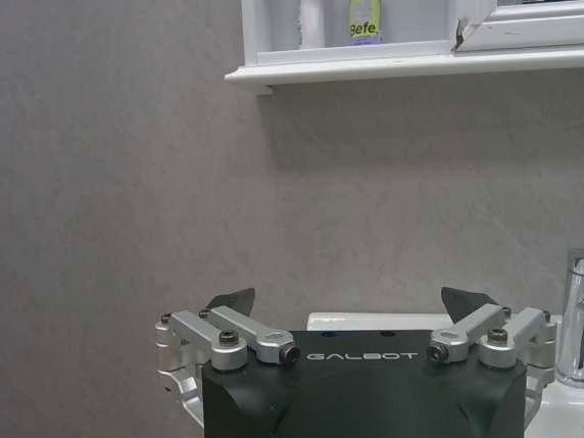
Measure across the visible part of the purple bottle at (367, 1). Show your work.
Real span ≈ 4.0 cm
Opposite edges: (351, 1), (380, 1)
Apparent span = 380 − 351 = 29 px
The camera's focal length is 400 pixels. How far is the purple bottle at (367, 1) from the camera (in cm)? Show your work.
Depth = focal length × real span / apparent span = 400 × 4.0 / 29 = 55.2 cm
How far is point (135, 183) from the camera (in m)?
0.702
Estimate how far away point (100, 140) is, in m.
0.700
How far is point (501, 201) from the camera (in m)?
0.622
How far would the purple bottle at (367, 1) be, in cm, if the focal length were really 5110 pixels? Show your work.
Depth = focal length × real span / apparent span = 5110 × 4.0 / 29 = 704.8 cm
